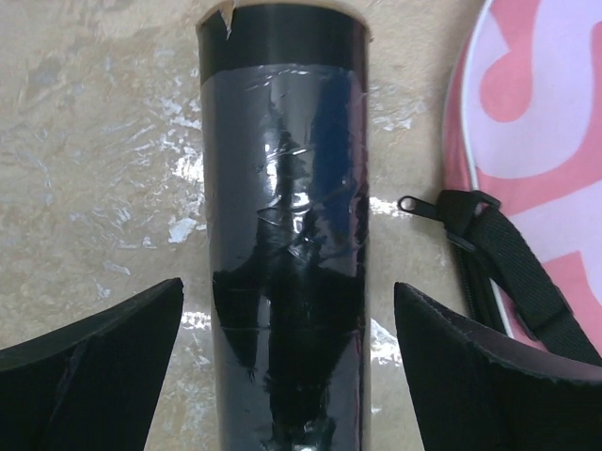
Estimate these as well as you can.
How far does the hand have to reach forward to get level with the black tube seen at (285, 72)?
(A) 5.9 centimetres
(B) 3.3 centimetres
B
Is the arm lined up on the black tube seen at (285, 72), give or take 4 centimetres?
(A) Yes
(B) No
B
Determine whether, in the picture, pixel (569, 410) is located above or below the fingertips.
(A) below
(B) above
A
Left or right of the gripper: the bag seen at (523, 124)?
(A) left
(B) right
B
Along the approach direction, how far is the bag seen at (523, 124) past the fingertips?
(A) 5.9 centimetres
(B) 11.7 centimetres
A
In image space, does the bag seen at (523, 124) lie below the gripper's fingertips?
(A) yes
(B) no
B
